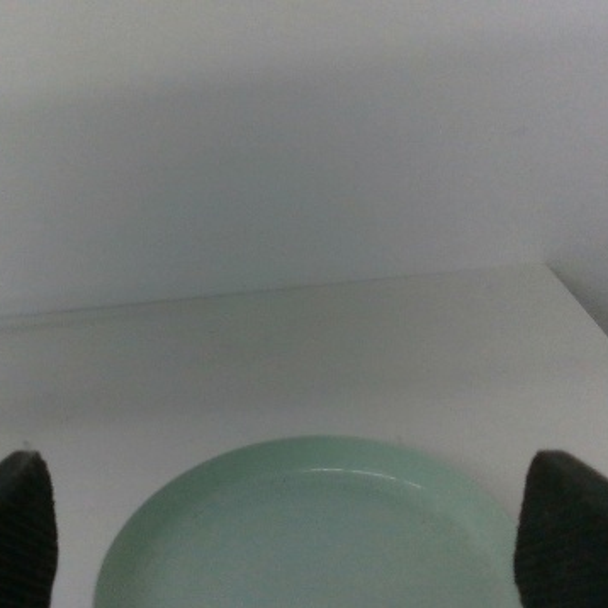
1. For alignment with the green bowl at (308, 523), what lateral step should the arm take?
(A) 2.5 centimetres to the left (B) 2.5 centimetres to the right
(B) 2.5 centimetres to the right
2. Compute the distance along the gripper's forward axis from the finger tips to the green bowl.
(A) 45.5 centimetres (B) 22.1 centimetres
(B) 22.1 centimetres
